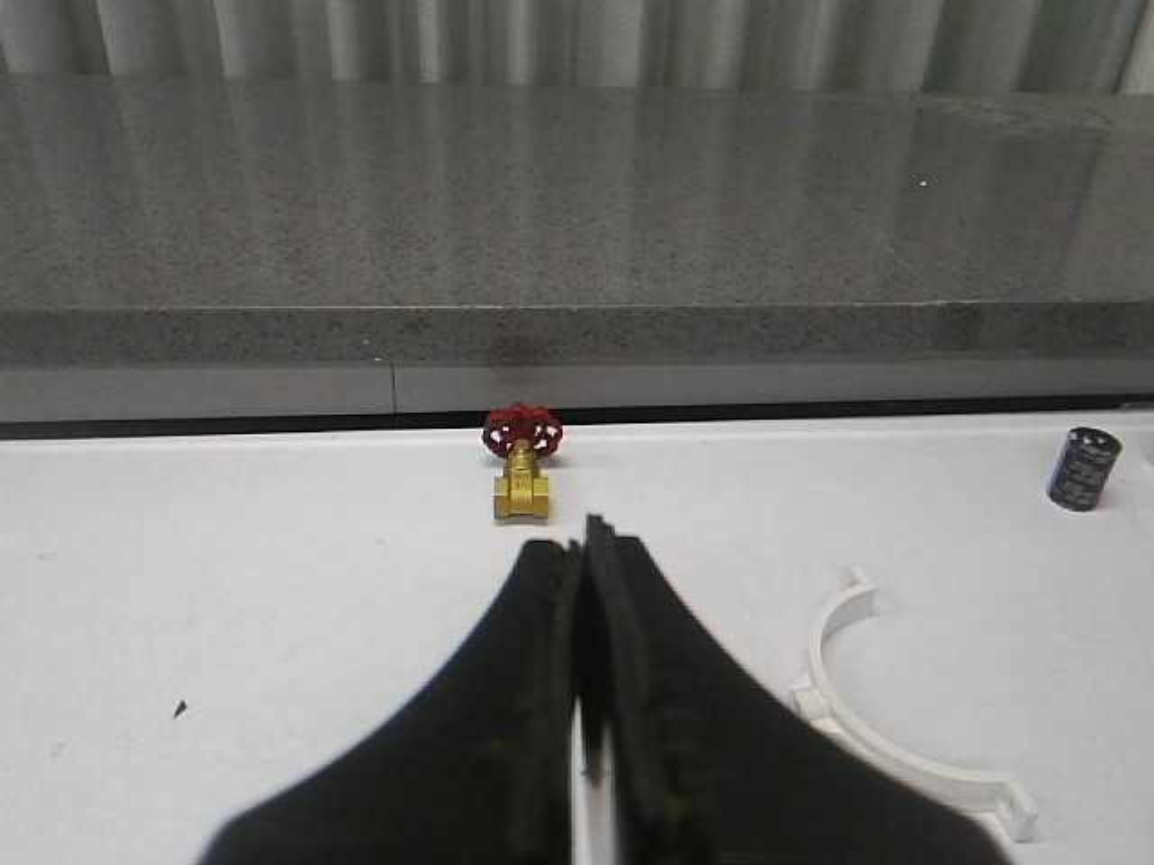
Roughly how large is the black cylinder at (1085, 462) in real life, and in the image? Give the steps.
True size ≈ 5.3 cm
Opposite edges: (1067, 508), (1099, 430)
Apparent size = √((1099 - 1067)² + (508 - 430)²) = 84 px
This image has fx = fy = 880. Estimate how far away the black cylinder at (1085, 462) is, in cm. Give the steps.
Depth = focal length · true size / apparent size = 880 · 5.3 / 84 = 55.5 cm
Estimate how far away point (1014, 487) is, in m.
0.571
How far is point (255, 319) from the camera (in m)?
0.556
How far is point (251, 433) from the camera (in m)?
0.610
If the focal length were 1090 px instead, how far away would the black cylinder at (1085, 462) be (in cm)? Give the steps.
Depth = focal length · true size / apparent size = 1090 · 5.3 / 84 = 68.8 cm
